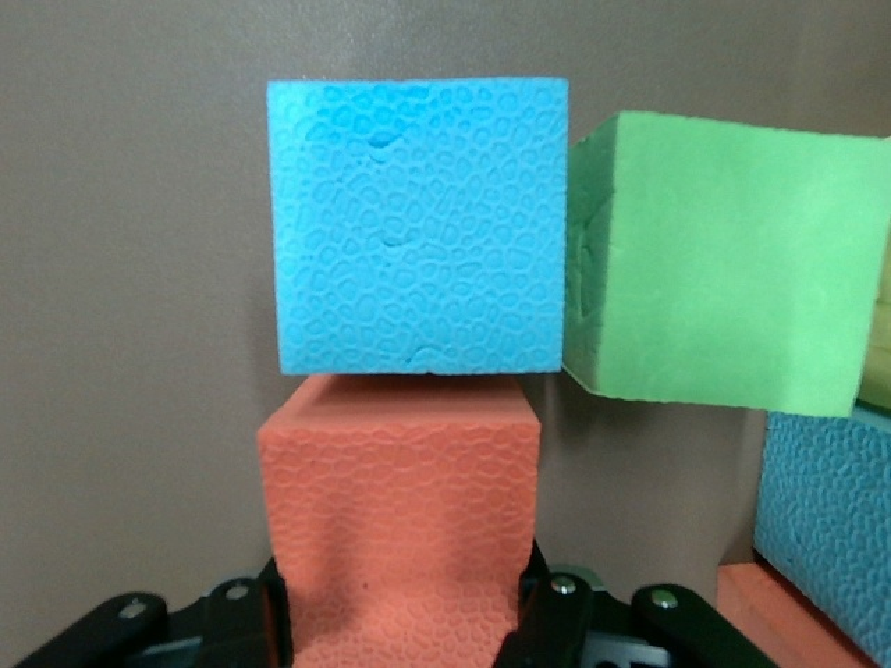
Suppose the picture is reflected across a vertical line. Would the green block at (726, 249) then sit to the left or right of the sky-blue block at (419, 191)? left
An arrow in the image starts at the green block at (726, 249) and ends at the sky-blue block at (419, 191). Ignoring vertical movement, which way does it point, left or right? left
